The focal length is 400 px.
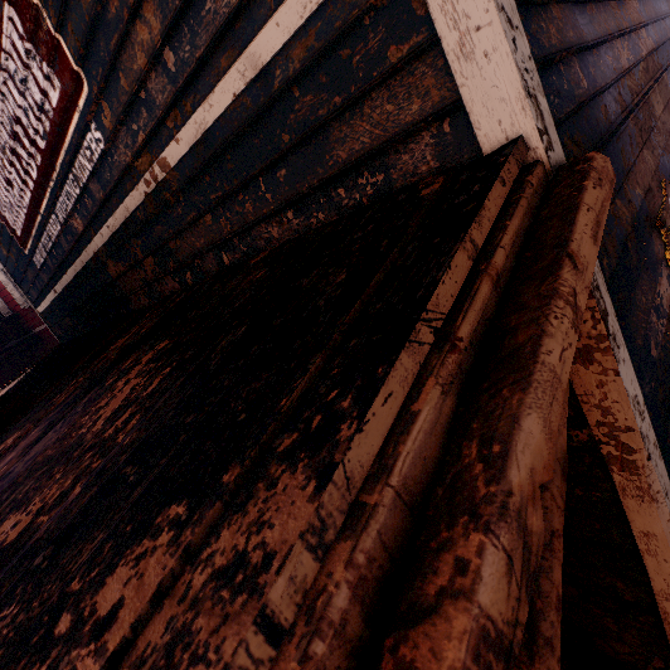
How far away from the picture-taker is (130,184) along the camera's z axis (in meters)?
3.10

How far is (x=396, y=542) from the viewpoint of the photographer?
659mm

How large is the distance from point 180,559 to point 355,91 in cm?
157

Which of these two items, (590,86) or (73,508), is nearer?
(73,508)

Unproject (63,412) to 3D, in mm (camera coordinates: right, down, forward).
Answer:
(-1589, 443, 2505)

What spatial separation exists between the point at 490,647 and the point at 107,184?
3.85 meters

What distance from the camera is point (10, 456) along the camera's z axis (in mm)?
2519

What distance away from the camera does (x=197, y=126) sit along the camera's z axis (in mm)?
2201

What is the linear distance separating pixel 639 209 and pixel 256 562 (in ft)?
8.39

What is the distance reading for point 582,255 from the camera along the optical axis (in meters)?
0.92

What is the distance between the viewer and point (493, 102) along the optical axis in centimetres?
121

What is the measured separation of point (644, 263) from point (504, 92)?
147 centimetres

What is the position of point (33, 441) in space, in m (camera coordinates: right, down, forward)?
(-1.67, 0.58, 2.39)

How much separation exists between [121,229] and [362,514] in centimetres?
379

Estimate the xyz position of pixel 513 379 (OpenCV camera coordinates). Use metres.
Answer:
(0.34, 0.08, 0.75)

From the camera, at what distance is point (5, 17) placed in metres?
2.89

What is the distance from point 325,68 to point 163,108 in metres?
1.27

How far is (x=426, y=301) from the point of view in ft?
2.73

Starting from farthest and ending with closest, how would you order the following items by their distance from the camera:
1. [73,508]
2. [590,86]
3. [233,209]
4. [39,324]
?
[39,324]
[233,209]
[590,86]
[73,508]

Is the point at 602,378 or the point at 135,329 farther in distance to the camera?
the point at 135,329

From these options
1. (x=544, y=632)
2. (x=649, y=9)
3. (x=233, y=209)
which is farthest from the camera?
(x=649, y=9)

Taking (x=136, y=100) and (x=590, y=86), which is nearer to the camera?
(x=590, y=86)

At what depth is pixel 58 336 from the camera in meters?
8.77
